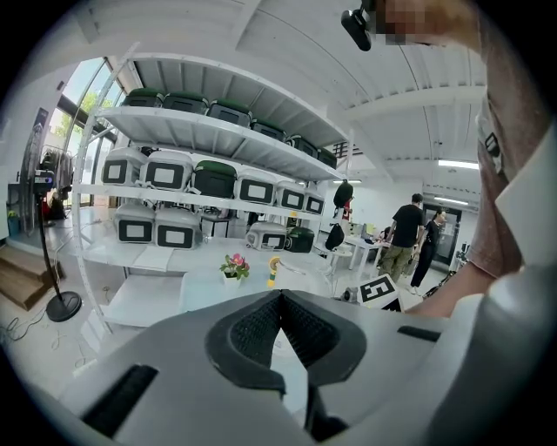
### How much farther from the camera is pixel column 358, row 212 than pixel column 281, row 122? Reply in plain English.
Around 3.27 meters deeper.

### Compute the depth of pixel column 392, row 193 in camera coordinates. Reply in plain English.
3.47 meters from the camera.

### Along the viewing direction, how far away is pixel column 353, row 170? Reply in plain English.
That's 3.80 meters.

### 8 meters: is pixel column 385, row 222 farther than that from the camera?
No.

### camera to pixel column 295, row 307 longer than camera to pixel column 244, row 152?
No.

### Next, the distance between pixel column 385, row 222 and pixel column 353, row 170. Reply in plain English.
That's roughly 2.00 meters.

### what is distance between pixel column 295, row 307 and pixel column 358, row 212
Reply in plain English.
Around 5.19 meters, point to point.

